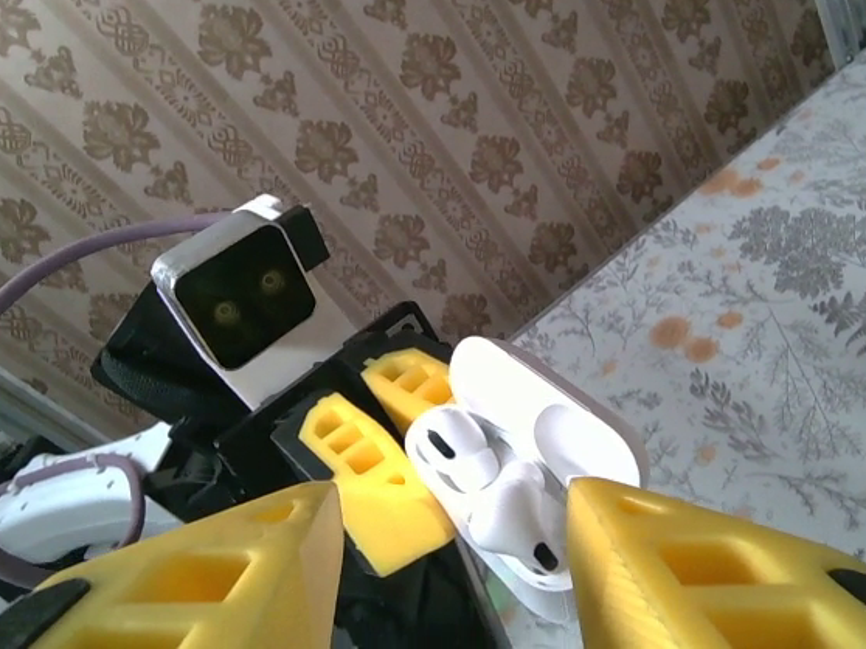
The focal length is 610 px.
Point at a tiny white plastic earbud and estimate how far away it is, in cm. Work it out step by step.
Location: (509, 517)
Endpoints: (509, 554), (543, 477)
Size in the image = √((543 − 509)² + (554 − 477)²) = 84 px
Actual size ≈ 1.8 cm
Depth = focal length × actual size ÷ size in the image = 610 × 1.8 ÷ 84 = 13.1 cm
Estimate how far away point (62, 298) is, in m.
0.618
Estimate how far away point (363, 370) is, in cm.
20.9
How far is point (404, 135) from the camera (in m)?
0.659
